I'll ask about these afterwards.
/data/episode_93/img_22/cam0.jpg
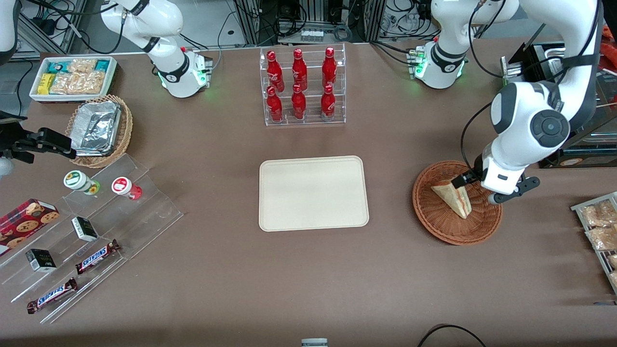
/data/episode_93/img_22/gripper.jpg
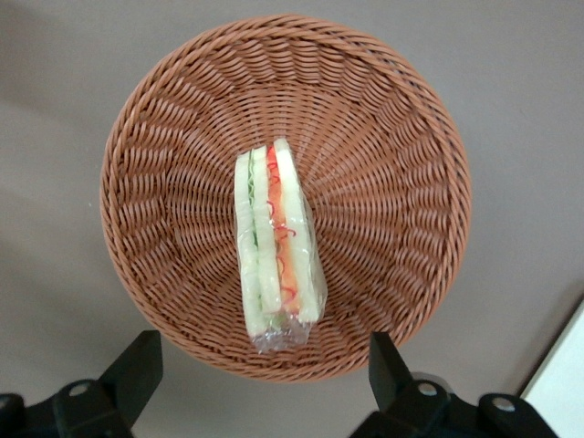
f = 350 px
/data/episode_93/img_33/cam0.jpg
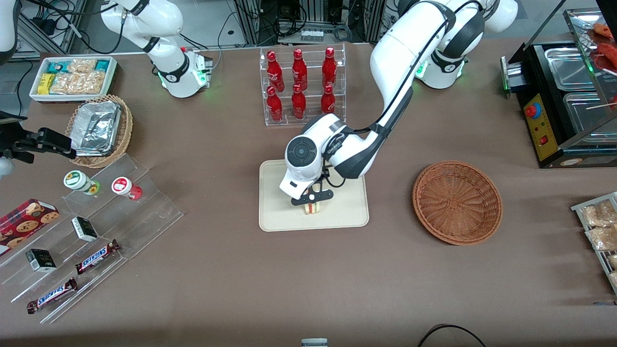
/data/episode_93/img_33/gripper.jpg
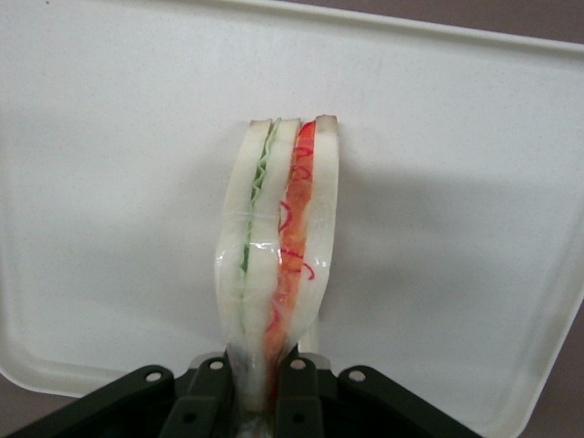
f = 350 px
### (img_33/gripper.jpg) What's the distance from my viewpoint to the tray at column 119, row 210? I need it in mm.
Somewhere near 221 millimetres.

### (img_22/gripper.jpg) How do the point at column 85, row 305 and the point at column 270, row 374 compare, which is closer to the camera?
The point at column 270, row 374, it seems.

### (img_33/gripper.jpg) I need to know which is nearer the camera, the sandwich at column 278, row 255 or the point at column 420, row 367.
Looks like the sandwich at column 278, row 255.

